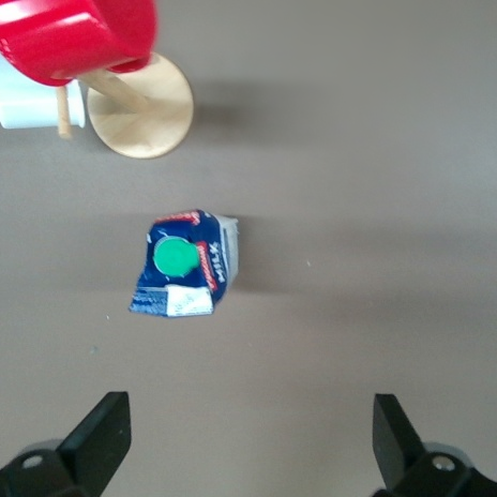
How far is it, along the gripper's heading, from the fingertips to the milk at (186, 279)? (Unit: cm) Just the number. 18
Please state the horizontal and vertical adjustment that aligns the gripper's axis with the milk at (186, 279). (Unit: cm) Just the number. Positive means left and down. +6, -3
